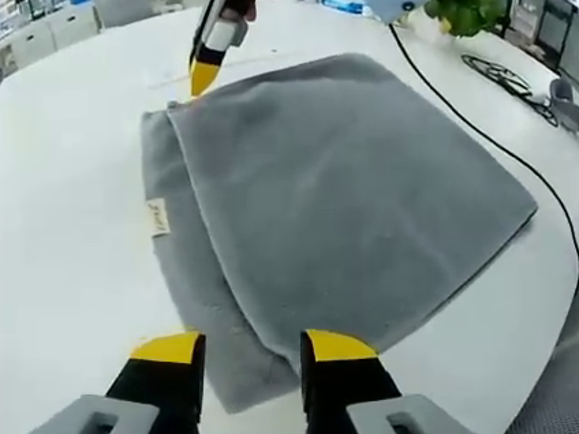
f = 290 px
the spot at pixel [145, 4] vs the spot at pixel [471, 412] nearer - The spot at pixel [471, 412]
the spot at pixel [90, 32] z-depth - 157.2 centimeters
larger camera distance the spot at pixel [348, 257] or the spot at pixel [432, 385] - The spot at pixel [348, 257]
